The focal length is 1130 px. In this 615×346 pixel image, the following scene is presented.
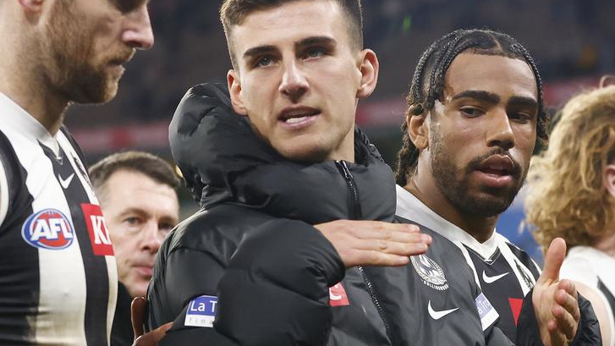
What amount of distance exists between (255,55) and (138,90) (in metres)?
22.8

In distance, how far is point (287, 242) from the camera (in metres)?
2.52

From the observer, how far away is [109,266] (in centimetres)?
272

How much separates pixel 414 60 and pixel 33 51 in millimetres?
21433

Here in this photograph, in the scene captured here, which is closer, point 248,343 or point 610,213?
point 248,343

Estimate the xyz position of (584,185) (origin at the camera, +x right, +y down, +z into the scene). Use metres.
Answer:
(1.18, 0.05, 4.84)

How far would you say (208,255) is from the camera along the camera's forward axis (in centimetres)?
280

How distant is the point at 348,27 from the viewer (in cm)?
309

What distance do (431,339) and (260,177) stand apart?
61cm

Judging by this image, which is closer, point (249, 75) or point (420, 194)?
point (249, 75)

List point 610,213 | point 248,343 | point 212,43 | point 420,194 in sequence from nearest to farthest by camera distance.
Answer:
point 248,343, point 420,194, point 610,213, point 212,43

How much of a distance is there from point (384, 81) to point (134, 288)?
20.1 meters

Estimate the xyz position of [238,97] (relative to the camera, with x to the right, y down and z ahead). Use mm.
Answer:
(-187, -203, 3041)

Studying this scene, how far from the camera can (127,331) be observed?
13.1ft

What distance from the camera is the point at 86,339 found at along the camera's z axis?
8.68 feet

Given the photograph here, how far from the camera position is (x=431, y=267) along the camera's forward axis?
124 inches

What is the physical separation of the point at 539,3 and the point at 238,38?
77.5ft

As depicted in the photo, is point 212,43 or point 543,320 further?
point 212,43

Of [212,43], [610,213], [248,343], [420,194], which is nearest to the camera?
[248,343]

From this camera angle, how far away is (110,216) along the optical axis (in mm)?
4622

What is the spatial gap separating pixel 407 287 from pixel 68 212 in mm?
911

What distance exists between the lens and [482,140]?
3783 millimetres

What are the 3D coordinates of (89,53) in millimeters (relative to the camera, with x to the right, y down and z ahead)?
(-525, -287, 2713)
